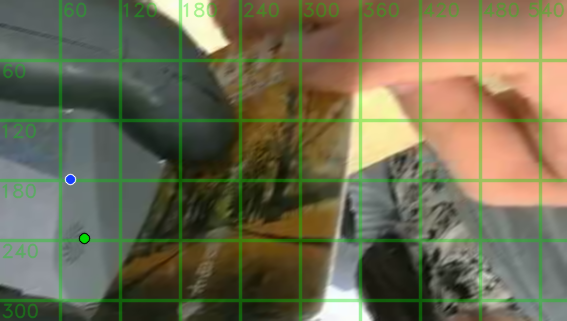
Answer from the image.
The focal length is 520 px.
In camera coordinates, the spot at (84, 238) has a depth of 41 inches.
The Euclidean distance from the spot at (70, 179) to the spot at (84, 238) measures 7 inches.
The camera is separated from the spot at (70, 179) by 44 inches.
